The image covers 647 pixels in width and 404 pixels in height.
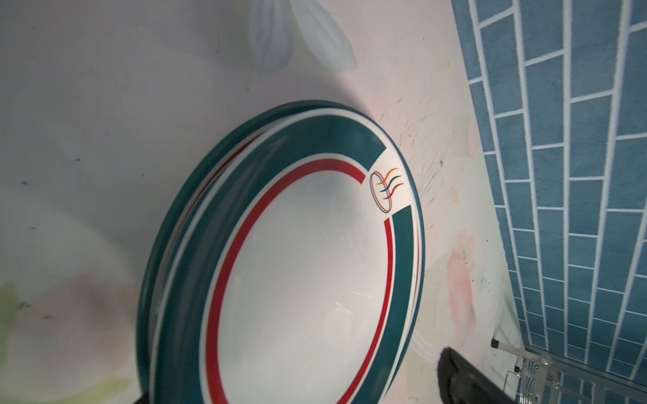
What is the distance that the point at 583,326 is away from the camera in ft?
1.850

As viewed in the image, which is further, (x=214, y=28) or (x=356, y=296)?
(x=356, y=296)

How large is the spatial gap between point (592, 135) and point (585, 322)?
19.50 inches

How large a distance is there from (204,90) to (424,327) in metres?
0.304

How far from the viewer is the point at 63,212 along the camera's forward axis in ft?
0.284

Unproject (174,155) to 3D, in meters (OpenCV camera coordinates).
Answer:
(-0.068, -0.019, 0.110)

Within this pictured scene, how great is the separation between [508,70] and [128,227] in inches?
17.13

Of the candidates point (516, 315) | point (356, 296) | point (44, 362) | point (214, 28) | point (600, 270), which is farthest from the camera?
point (516, 315)

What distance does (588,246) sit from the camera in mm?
423

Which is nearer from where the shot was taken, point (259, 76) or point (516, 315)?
point (259, 76)

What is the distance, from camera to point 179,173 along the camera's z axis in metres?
0.111

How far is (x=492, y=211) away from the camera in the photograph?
1.379 ft

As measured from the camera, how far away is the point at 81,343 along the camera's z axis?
8.8 cm

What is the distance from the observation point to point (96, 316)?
91 mm

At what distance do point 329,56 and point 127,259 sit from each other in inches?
6.38

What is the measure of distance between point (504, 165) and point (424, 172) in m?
0.251

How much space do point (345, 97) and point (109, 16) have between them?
0.130 meters

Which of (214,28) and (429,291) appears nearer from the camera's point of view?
(214,28)

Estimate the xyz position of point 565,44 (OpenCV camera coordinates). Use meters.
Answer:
(0.276, -0.167, 0.286)

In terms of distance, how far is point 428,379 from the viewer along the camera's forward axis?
11.31 inches

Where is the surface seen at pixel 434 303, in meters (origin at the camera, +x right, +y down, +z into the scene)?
(0.138, 0.119, 0.290)

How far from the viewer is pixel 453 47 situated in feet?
0.976

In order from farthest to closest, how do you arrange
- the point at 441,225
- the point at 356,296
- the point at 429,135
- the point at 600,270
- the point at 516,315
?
the point at 516,315 → the point at 600,270 → the point at 441,225 → the point at 429,135 → the point at 356,296
